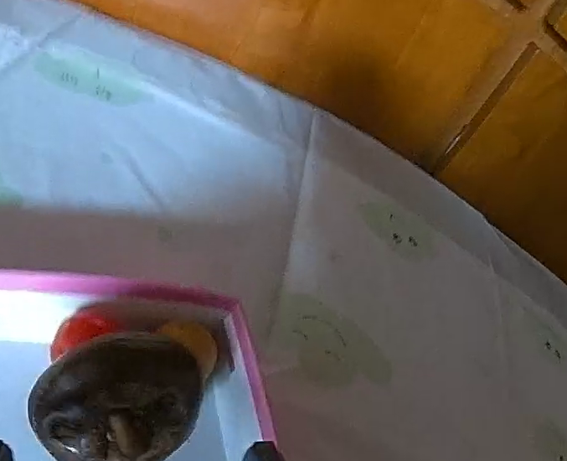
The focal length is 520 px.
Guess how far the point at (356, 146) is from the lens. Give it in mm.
370 mm
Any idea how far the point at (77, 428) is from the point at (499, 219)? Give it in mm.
416 mm
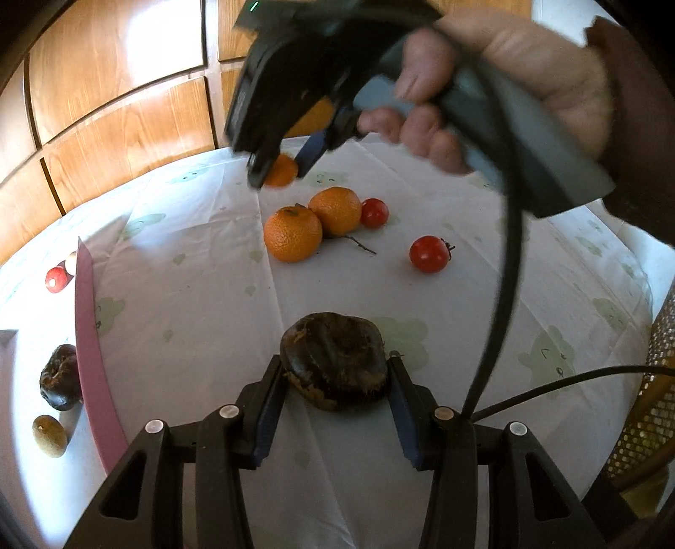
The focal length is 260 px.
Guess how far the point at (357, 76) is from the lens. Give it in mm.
91 mm
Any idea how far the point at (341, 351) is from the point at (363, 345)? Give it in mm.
10 mm
